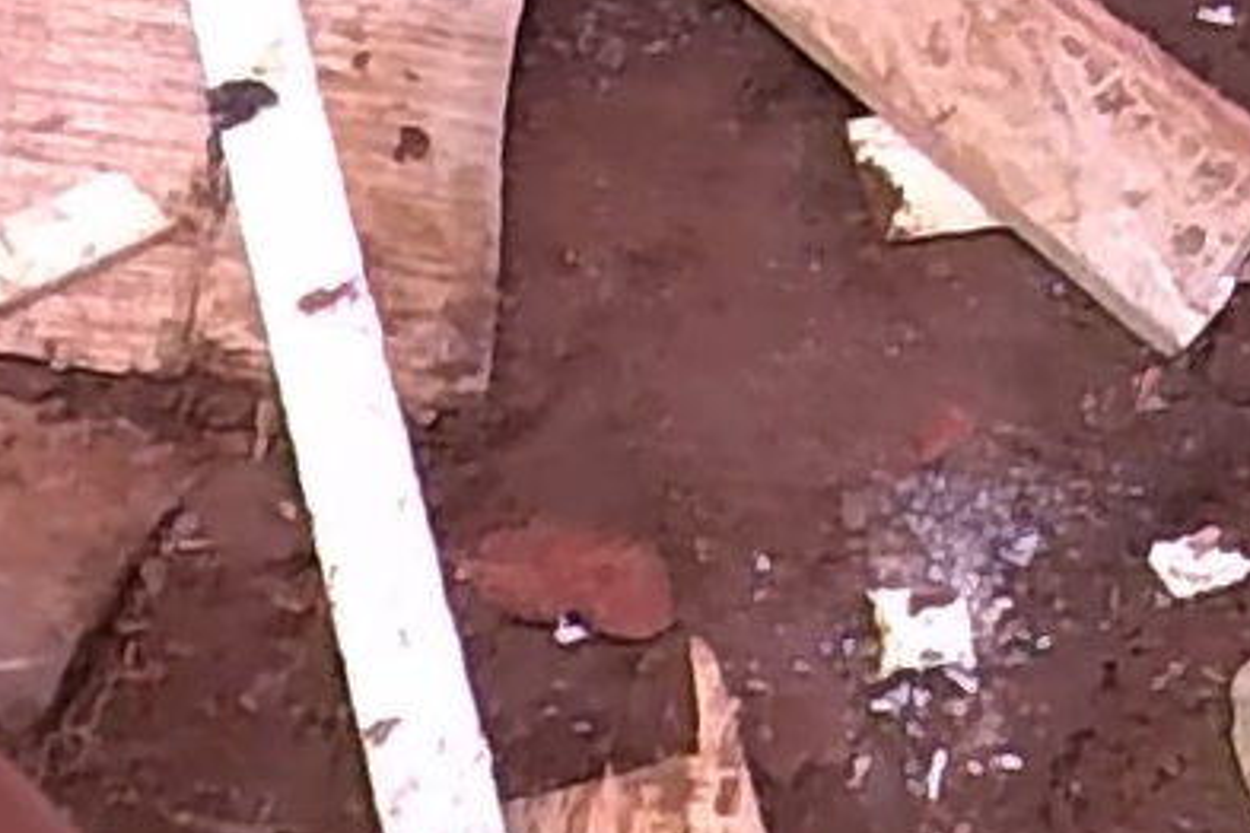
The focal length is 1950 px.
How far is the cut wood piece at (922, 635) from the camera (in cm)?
54.2
